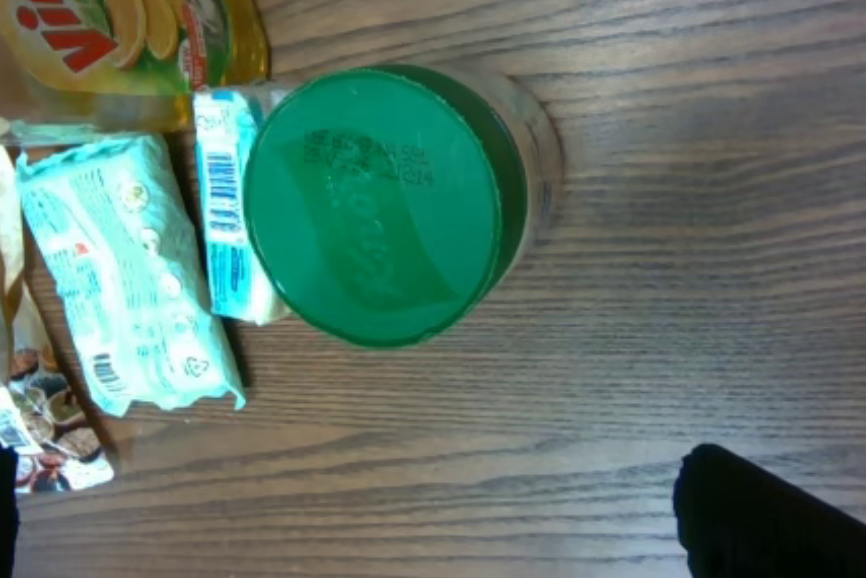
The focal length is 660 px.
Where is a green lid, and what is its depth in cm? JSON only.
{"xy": [384, 183], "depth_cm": 14.8}
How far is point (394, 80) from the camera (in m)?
0.141
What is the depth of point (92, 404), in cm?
33.4
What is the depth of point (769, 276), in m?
0.193
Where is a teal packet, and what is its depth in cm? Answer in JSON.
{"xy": [232, 108], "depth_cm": 19.6}
